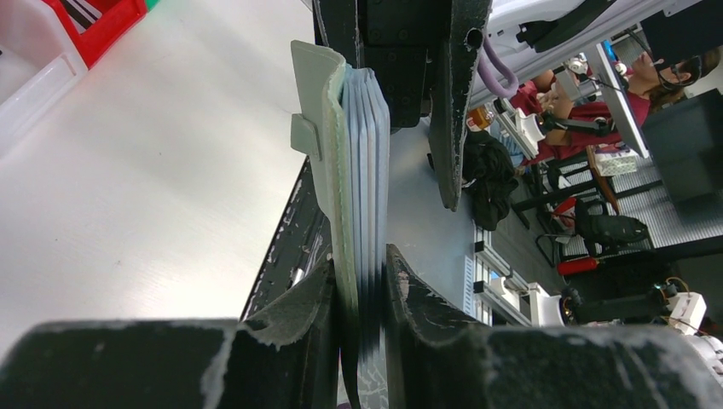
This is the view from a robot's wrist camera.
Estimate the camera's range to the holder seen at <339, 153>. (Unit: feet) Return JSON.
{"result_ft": 0.3}
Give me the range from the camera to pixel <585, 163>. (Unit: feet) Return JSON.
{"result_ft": 13.4}
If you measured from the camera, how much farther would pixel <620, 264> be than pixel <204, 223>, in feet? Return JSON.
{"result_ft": 11.5}
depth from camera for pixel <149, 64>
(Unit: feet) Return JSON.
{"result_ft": 1.5}
